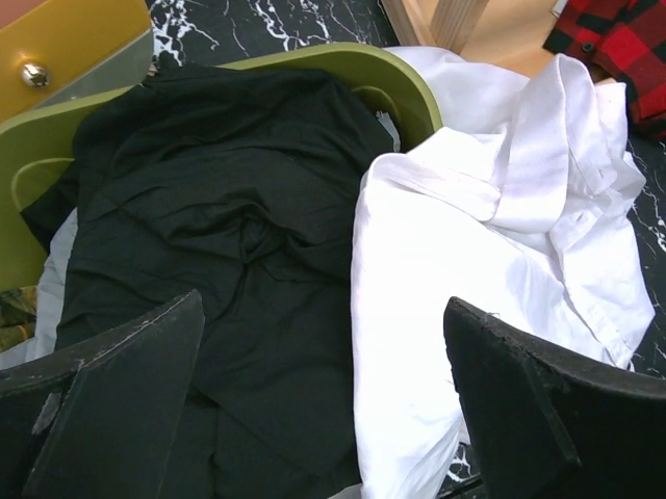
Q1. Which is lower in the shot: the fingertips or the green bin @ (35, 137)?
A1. the fingertips

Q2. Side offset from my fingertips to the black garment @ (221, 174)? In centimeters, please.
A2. left 7.7 centimeters

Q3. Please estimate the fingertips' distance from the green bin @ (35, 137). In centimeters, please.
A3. about 30.9 centimeters

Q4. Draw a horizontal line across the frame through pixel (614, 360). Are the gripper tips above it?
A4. yes

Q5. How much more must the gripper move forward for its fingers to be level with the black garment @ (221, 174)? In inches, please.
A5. about 6.2 inches

